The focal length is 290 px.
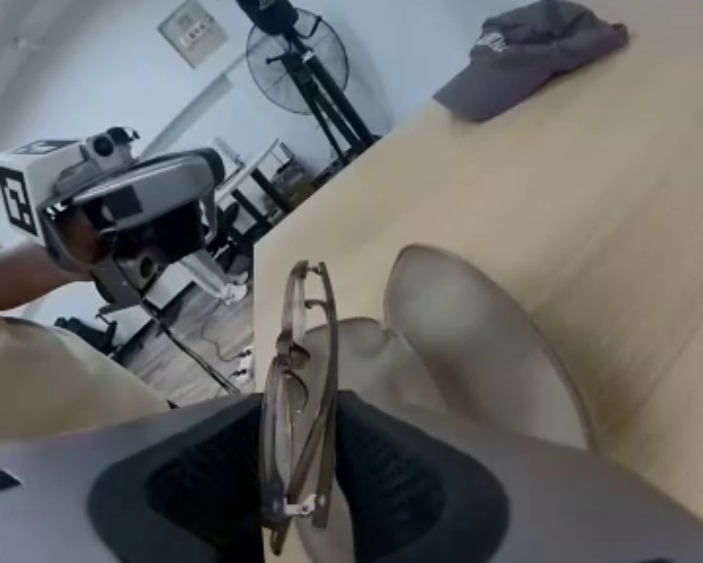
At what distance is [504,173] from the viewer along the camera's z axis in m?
0.282

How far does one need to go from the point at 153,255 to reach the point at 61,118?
393.2 cm

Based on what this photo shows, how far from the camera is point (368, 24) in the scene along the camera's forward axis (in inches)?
56.24

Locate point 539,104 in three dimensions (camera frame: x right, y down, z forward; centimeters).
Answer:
(24.5, -21.1, 31.0)

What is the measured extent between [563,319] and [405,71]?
6.506 ft

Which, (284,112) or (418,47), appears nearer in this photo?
(418,47)

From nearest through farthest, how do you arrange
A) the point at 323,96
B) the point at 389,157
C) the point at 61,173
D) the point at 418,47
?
the point at 61,173, the point at 389,157, the point at 323,96, the point at 418,47

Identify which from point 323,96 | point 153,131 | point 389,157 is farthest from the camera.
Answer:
point 153,131

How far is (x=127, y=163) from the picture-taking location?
185 mm

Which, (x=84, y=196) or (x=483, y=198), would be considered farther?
(x=483, y=198)

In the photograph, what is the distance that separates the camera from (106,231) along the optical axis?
16.3 cm

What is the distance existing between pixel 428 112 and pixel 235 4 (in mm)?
3196

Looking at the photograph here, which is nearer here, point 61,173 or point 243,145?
point 61,173

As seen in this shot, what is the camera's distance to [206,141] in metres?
2.633

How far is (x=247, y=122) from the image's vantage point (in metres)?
2.659

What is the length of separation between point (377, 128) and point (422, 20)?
1294mm

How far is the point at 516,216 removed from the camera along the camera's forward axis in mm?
243

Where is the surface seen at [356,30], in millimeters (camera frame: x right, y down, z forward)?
(94, -1648, 1574)

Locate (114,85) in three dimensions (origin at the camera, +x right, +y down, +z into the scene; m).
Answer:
(-2.437, -2.040, 2.071)

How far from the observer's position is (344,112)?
105.4cm

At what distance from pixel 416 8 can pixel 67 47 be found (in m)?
3.649

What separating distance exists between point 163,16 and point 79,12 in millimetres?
1070

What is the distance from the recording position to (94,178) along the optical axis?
15.5 centimetres
